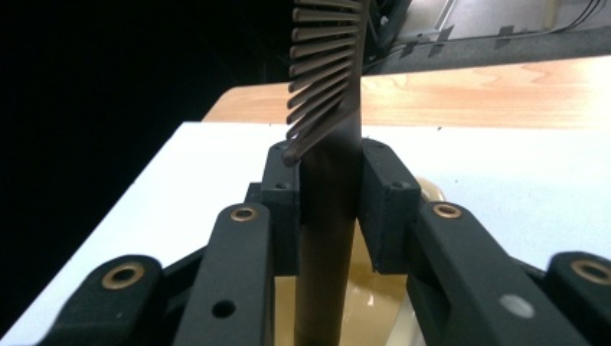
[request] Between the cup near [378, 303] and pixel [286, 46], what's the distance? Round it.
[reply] 54 in
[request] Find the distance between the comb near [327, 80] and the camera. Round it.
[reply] 3 in
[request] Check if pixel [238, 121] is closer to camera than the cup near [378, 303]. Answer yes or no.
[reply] no
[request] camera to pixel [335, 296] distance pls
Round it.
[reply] 5 in
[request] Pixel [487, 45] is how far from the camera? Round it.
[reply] 51 in
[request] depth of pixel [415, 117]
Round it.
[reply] 12 in
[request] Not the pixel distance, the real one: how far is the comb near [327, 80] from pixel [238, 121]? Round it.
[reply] 16 in
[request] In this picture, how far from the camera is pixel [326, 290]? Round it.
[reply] 4 in
